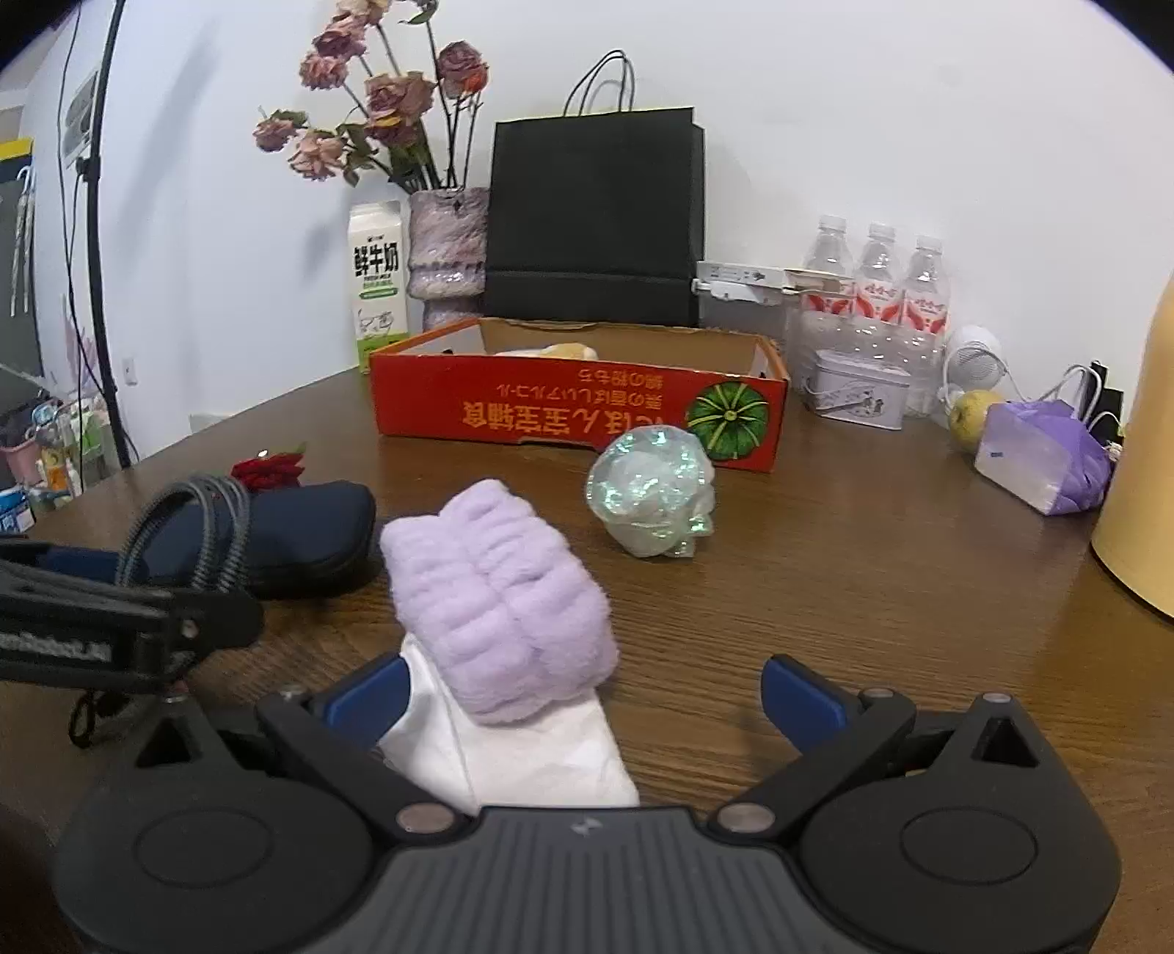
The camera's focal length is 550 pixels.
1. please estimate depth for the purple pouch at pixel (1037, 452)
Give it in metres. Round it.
0.35 m or so.
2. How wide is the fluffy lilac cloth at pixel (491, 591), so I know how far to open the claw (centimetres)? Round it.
About 5 cm across.
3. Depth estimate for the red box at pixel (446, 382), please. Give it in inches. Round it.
I'd estimate 16 in.
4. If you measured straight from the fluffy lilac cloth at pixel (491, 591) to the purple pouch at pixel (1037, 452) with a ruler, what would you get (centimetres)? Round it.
Around 46 cm.
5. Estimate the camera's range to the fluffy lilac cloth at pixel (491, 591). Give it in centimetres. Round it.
Depth: 16 cm.
